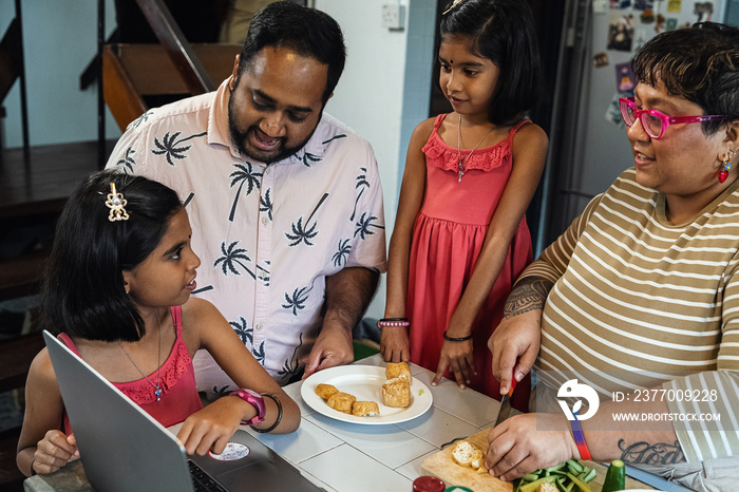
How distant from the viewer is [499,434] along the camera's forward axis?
3.89ft

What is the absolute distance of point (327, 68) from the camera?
167 centimetres

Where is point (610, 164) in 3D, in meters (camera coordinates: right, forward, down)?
(1.39, 4.06, -0.47)

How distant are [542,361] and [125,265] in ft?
2.83

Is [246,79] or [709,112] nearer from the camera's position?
[709,112]

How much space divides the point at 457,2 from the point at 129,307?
1125mm

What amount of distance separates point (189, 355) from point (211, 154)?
520 mm

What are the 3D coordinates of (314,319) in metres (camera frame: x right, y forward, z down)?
(-0.15, 1.87, 0.19)

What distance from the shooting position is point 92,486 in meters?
1.14

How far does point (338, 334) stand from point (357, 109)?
6.89ft

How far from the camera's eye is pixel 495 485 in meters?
1.15

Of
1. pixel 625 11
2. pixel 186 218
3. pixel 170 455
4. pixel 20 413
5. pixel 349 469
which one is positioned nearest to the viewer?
pixel 170 455

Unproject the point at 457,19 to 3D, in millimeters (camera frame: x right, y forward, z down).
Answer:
(220, 1768, -566)

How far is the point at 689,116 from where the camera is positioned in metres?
1.26

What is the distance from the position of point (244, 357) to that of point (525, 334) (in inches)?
23.4

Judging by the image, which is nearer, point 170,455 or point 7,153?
point 170,455

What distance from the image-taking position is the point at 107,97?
2943mm

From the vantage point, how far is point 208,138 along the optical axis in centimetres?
175

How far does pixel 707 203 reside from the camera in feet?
4.37

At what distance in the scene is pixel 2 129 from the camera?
14.9ft

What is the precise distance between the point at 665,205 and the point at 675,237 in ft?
0.36

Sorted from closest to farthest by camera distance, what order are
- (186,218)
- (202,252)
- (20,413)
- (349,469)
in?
(349,469) < (186,218) < (202,252) < (20,413)
